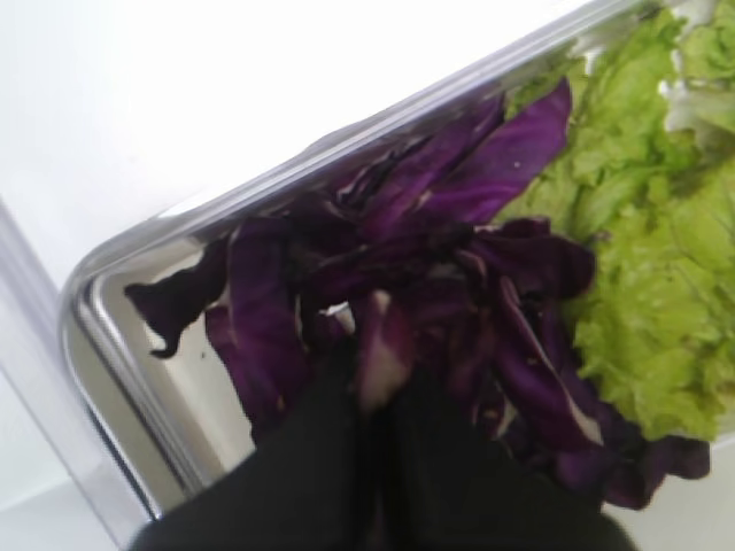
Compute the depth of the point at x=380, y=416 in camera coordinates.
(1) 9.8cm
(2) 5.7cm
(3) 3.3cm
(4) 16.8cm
(1)
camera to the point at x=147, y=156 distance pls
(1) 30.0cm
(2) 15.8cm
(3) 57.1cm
(2)
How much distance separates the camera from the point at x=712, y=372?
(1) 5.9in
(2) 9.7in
(1)
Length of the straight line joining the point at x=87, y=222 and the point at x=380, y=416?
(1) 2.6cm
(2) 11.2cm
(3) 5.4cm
(2)
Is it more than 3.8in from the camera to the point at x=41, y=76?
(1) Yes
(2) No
(1)
